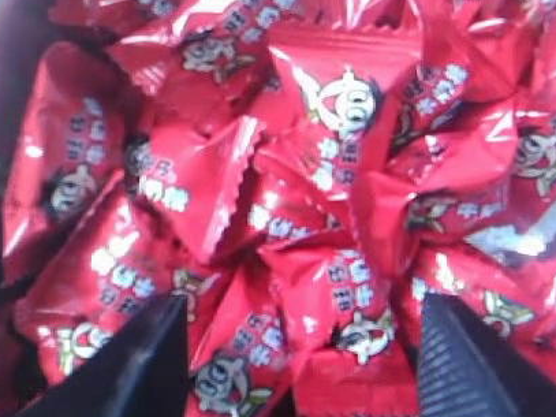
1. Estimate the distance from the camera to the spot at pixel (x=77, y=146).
approximately 13.3 centimeters
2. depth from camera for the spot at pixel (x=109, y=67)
approximately 13.7 centimeters
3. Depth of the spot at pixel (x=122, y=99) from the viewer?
approximately 14.3 centimeters
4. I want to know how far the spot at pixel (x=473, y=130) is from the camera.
approximately 13.4 centimeters
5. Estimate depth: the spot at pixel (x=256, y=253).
approximately 14.1 centimeters
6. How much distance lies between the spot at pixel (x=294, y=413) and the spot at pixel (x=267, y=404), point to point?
approximately 0.6 centimeters
